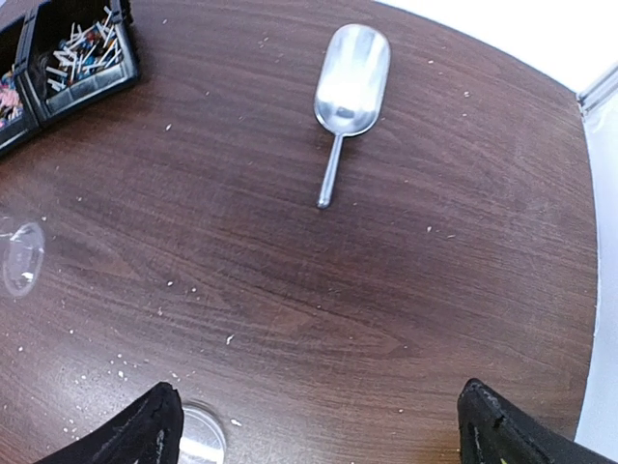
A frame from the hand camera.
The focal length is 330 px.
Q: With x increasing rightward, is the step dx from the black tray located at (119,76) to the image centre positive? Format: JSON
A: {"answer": "yes"}
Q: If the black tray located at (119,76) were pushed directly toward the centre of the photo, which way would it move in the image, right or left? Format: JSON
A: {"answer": "right"}
